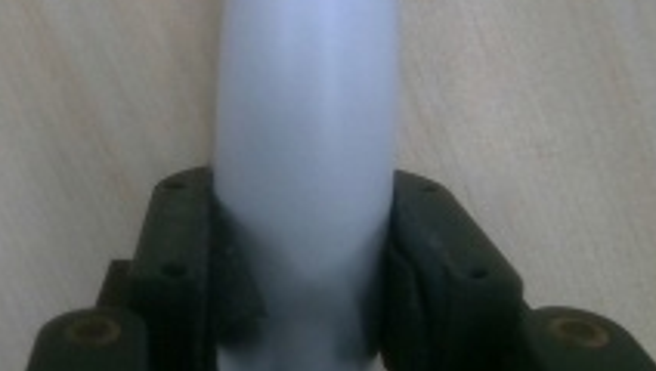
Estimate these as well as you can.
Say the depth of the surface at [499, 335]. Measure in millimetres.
Close to 75 millimetres.
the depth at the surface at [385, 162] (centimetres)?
8.7 centimetres from the camera.
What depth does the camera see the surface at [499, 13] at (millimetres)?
114 millimetres or so.
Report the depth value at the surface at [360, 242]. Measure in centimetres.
The surface at [360, 242] sits about 8.5 centimetres away.
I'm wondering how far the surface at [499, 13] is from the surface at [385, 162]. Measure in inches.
Somewhere around 1.7 inches.
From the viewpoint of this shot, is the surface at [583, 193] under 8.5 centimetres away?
nope
